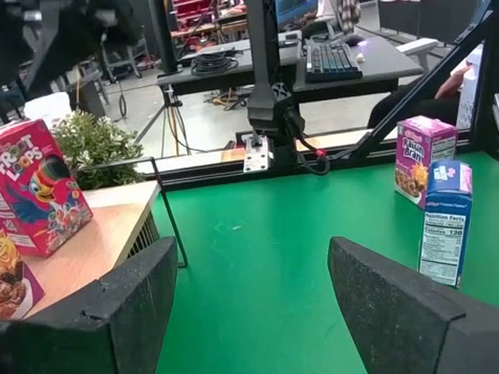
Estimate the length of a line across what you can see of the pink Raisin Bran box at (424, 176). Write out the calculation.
Actual span: about 12.9 cm
Edges: (423, 208), (427, 119)
Span in the image = sqrt((427 - 423)^2 + (208 - 119)^2) = 89 px
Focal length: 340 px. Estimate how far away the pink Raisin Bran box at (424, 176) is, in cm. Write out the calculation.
Distance from the camera = focal length * actual span / span in the image = 340 * 12.9 / 89 = 49.3 cm
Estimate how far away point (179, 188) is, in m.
0.72
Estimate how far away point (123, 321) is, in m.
0.06
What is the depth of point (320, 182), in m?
0.63
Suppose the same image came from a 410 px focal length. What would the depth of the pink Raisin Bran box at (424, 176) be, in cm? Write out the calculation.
Distance from the camera = focal length * actual span / span in the image = 410 * 12.9 / 89 = 59.4 cm
